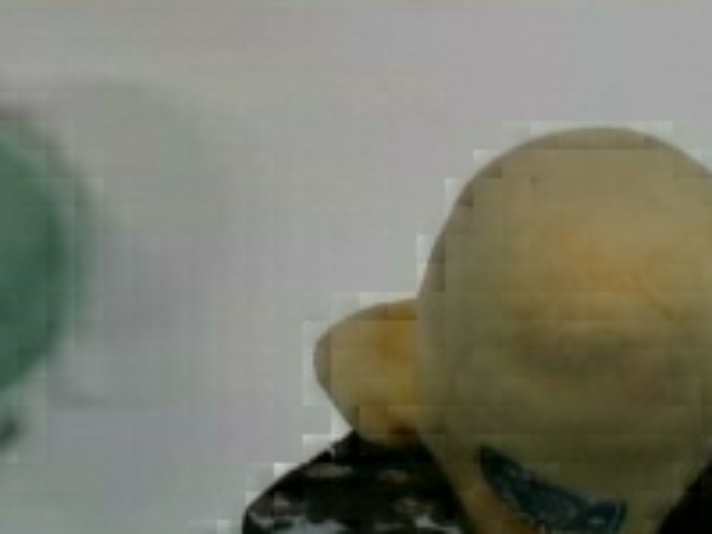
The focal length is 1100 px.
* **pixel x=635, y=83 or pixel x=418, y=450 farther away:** Pixel x=635, y=83
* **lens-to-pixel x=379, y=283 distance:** 52 cm
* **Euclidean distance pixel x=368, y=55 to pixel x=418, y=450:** 39 cm
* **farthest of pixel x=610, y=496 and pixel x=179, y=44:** Pixel x=179, y=44
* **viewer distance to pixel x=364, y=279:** 52 cm
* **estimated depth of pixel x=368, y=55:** 52 cm
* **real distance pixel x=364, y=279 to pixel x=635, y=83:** 16 cm
